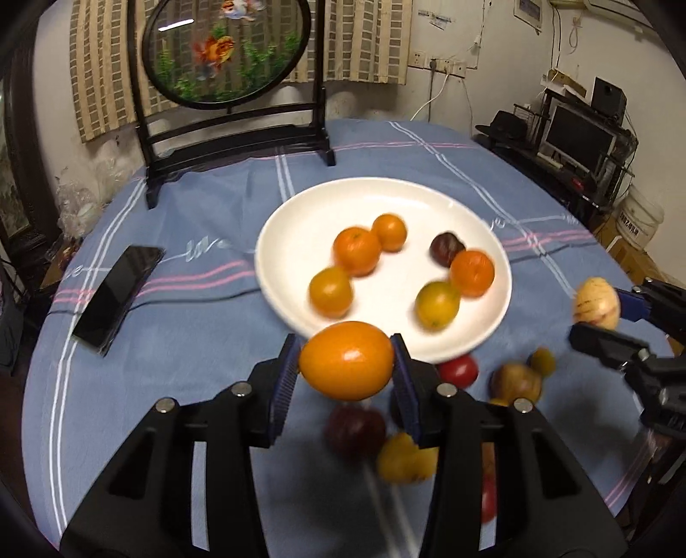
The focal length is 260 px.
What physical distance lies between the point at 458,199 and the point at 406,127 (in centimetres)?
34.1

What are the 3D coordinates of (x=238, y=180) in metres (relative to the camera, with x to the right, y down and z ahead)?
(-0.172, -0.151, 0.391)

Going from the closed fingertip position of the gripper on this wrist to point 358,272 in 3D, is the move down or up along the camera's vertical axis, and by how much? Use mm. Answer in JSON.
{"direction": "up", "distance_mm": 35}

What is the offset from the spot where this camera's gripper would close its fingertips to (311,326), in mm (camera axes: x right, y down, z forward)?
(-22, 5, 58)

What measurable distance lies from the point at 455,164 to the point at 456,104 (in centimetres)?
96.4

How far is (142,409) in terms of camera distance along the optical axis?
0.488 ft

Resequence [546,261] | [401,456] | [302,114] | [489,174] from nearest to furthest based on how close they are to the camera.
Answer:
[401,456] → [546,261] → [489,174] → [302,114]

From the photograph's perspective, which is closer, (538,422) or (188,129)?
(538,422)

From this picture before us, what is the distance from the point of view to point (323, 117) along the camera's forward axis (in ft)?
1.449

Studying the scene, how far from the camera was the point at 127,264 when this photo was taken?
25.0 cm

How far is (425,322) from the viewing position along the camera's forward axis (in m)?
0.200

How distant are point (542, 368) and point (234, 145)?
556 millimetres

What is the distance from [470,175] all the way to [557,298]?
0.283m

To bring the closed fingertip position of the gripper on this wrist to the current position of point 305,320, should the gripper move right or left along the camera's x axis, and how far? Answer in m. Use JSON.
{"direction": "left", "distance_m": 0.029}

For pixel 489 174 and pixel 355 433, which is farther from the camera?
pixel 489 174

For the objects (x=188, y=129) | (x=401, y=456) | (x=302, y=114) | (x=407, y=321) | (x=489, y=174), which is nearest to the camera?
(x=401, y=456)

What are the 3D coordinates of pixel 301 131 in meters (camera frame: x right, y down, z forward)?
(-0.080, -0.273, 0.455)

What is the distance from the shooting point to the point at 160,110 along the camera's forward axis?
2.210 feet

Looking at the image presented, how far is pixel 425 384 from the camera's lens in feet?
0.269

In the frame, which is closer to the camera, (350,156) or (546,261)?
(546,261)

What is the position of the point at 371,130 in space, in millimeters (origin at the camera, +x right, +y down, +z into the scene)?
(69, -338, 564)

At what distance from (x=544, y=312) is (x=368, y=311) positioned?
0.202m

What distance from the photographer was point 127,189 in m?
0.386

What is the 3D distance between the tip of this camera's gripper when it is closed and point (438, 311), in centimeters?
9.7

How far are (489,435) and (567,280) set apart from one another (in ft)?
1.076

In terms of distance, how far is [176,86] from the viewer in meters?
0.300

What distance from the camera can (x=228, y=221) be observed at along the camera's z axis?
1.029 feet
